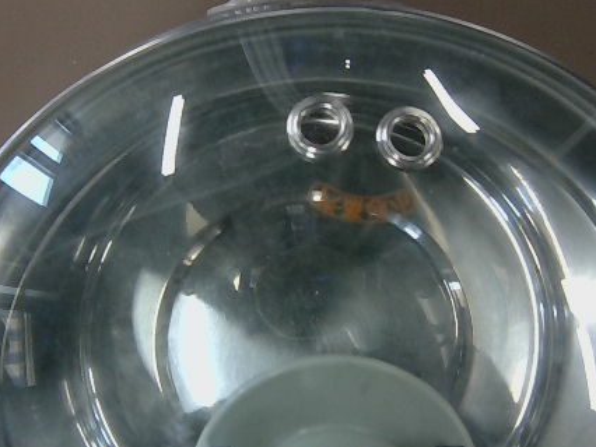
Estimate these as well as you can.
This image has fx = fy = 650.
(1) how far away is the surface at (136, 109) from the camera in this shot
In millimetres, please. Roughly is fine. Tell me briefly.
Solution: Roughly 193 mm from the viewpoint.
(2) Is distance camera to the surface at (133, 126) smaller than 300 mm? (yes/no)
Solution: Yes.
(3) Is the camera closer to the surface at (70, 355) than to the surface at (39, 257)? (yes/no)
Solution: No.
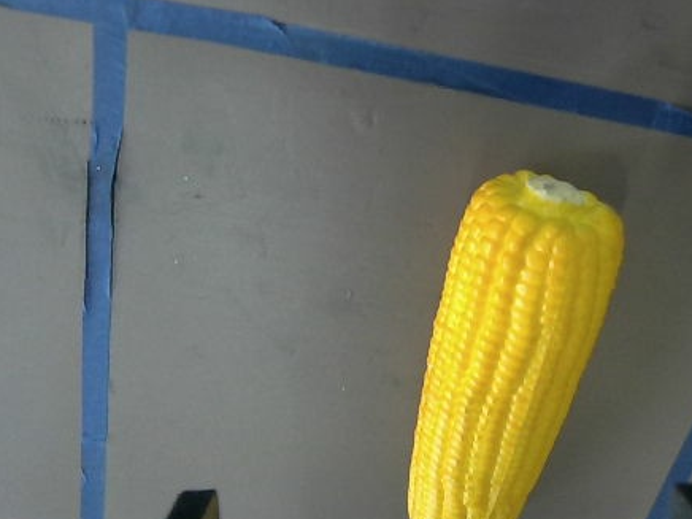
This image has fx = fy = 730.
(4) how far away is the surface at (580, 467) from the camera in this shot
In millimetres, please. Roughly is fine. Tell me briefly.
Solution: Roughly 304 mm from the viewpoint.
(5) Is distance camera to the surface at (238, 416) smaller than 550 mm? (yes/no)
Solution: Yes.
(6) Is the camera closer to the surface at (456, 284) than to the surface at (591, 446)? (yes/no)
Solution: Yes.
